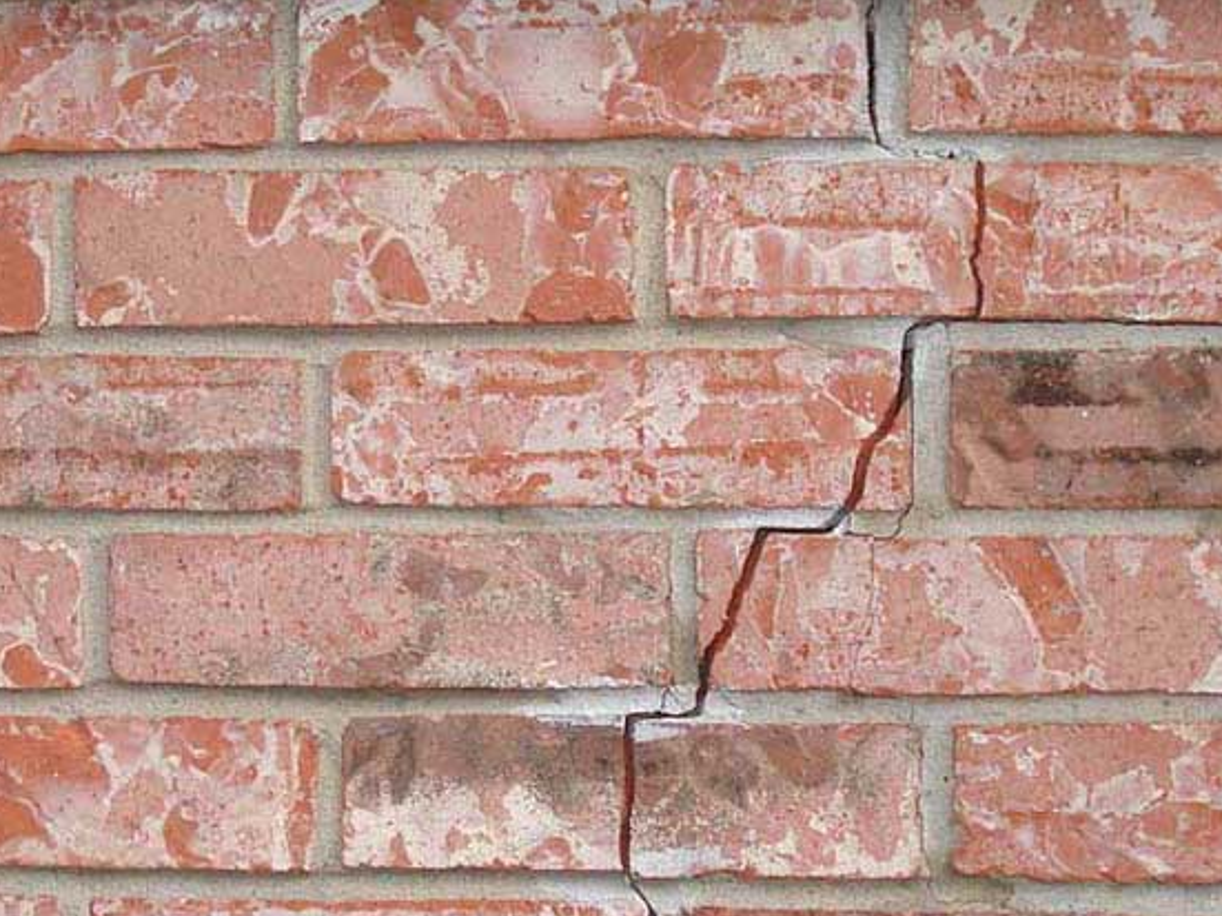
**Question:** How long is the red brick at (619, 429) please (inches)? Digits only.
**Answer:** 7.8

